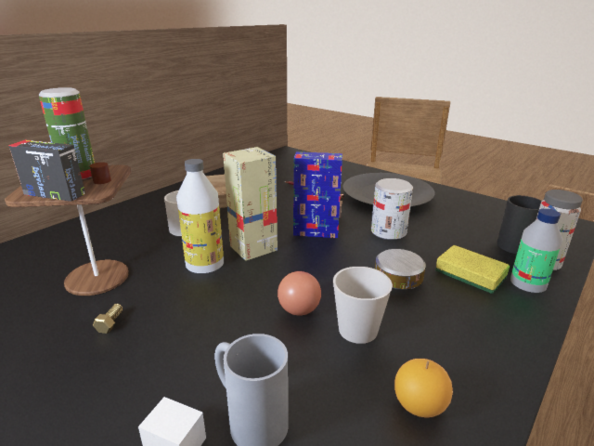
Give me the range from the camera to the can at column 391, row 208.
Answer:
~0.84 m
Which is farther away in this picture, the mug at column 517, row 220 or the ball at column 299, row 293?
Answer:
the mug
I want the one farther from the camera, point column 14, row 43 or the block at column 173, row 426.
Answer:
point column 14, row 43
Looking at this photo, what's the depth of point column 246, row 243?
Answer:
~0.78 m
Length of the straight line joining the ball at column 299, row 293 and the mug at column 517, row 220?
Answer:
~0.46 m
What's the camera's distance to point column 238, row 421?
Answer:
~0.44 m
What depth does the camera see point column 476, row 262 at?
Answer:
~0.75 m
